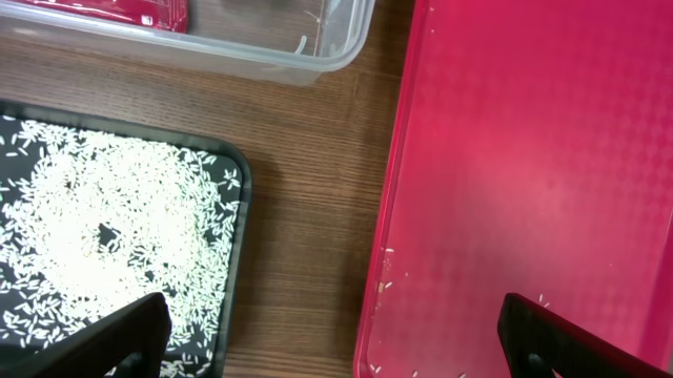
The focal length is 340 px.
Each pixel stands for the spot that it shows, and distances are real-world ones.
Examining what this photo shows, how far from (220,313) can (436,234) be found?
174 millimetres

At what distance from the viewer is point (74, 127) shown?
217 mm

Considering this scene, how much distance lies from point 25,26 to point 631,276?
19.94 inches

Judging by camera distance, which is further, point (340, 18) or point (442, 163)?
point (442, 163)

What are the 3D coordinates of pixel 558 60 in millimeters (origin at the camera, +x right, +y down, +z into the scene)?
(182, -107, 278)

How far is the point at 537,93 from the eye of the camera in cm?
27.8

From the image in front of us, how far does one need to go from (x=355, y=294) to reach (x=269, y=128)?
0.143m

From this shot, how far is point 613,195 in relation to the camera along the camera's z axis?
301mm

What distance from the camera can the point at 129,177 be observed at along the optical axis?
22.6 centimetres

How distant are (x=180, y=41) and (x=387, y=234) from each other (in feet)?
0.613

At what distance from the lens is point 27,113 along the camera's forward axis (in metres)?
0.211

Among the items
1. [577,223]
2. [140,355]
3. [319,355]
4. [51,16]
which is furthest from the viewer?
[577,223]

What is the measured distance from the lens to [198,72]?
0.759ft

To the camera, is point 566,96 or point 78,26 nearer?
point 78,26

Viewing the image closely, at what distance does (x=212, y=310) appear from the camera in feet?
0.798

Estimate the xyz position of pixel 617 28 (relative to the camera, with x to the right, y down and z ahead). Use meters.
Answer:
(0.236, -0.136, 0.285)

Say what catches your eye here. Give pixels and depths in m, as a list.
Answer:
- black tray (244, 210): 0.243 m
- red tray (526, 167): 0.282 m

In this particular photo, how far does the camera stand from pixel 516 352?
86mm
